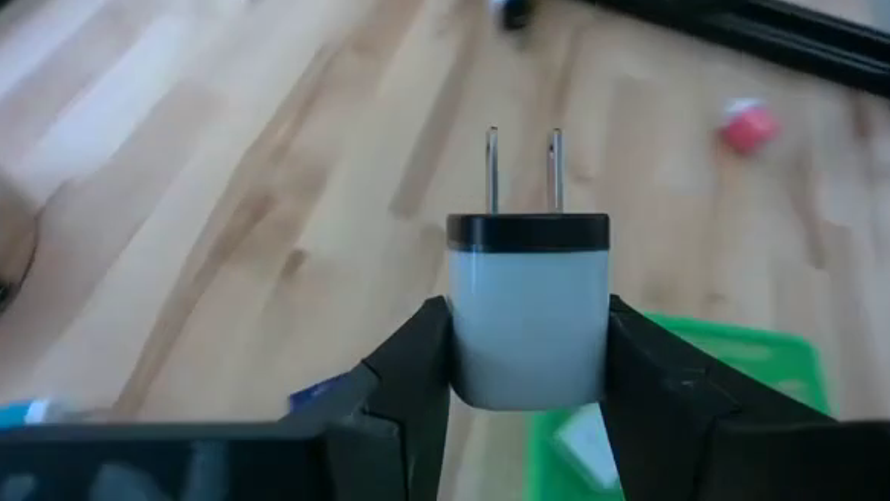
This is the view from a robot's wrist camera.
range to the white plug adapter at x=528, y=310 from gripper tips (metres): 0.027
